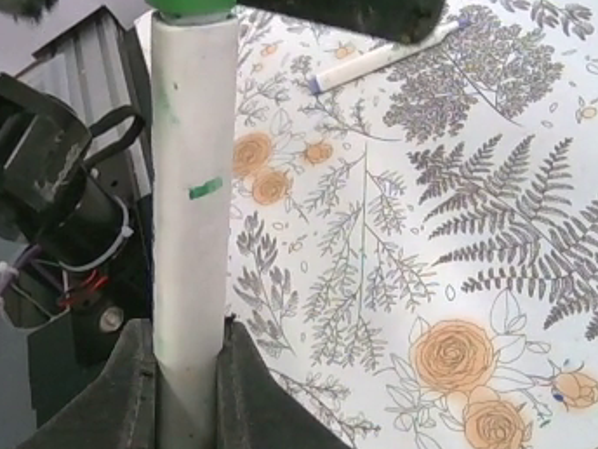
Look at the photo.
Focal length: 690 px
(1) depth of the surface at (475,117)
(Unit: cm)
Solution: 43.2cm.
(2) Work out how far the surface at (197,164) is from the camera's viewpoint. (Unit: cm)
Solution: 10.0cm, roughly.
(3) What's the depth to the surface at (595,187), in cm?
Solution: Its depth is about 37.7cm.
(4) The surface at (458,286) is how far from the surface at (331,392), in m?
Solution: I get 0.087m.
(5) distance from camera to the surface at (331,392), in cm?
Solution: Roughly 36.8cm.
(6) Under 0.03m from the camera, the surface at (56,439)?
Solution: No.
